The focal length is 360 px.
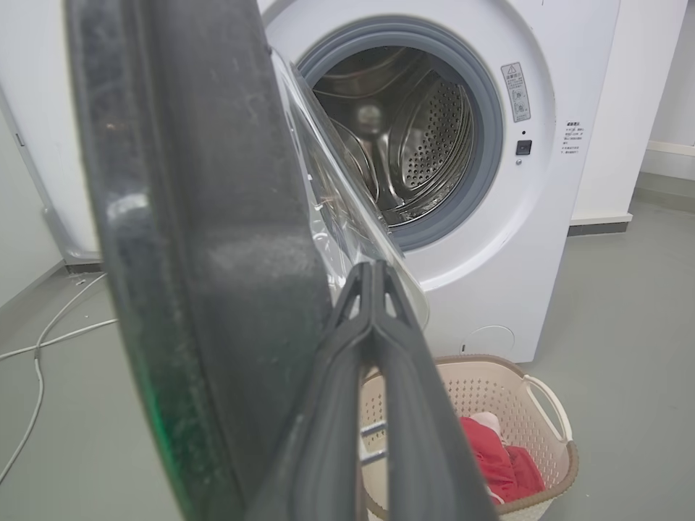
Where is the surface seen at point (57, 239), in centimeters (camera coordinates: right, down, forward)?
(-92.0, -6.6, 118.8)

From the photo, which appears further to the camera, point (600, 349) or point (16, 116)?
point (16, 116)

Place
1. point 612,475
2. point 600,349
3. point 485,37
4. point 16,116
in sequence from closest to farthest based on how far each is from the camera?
point 485,37
point 612,475
point 600,349
point 16,116

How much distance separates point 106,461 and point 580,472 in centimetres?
83.1

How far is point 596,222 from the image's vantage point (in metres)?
1.20

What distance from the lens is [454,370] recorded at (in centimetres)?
61.2

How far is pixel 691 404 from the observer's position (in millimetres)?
619

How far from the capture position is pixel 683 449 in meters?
0.56

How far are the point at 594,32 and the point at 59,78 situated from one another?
123.3 centimetres

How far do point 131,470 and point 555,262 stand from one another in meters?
0.84

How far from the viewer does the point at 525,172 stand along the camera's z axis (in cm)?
53.5

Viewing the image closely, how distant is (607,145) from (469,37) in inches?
36.59

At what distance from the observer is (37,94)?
99.2cm

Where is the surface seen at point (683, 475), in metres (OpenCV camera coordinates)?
(0.552, 0.358, 0.521)

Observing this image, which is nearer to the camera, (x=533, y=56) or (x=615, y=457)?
(x=533, y=56)

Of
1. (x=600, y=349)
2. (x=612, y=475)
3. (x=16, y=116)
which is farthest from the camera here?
(x=16, y=116)

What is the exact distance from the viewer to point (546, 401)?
70.7cm

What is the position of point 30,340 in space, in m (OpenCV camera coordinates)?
(-0.840, 0.212, 0.993)

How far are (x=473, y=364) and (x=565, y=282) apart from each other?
0.57 metres

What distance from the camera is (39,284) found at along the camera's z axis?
1.13 metres

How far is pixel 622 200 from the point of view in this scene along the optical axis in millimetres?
1169

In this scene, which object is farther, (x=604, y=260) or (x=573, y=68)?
(x=604, y=260)

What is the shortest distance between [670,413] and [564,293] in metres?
0.39
